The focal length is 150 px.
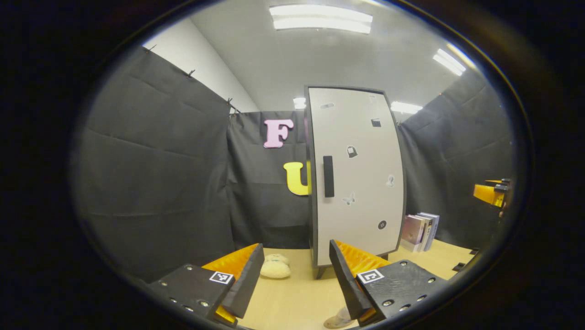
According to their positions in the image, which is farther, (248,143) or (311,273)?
(248,143)

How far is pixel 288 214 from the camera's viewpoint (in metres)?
1.101

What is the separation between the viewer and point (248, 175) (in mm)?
1210

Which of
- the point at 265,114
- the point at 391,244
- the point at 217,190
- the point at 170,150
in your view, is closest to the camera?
the point at 391,244

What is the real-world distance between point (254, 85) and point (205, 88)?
192.5cm

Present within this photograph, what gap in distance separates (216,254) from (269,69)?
3076 millimetres

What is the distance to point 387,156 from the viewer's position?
53.7 cm

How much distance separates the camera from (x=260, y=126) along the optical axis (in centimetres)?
147.2

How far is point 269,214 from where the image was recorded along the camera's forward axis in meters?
1.102

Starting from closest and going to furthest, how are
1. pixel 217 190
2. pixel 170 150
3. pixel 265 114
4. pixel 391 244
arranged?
pixel 391 244
pixel 170 150
pixel 217 190
pixel 265 114

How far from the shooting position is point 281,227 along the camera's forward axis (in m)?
1.068

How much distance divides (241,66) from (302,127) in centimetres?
196.3

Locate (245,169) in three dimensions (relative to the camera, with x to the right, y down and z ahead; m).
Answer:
(-0.393, 0.031, 1.229)

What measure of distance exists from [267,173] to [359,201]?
2.831 feet

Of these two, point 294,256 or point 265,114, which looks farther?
point 265,114

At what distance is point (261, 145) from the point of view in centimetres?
137.3

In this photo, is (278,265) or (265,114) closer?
(278,265)

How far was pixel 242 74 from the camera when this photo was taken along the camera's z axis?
220.1 cm

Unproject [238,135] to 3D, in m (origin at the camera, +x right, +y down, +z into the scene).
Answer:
(-0.521, -0.339, 1.359)

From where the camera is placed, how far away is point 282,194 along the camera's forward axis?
1165 millimetres

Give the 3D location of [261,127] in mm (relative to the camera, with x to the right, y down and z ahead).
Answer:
(-318, -457, 1467)

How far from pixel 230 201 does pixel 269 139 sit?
2.522 feet

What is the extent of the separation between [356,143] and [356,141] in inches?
0.56
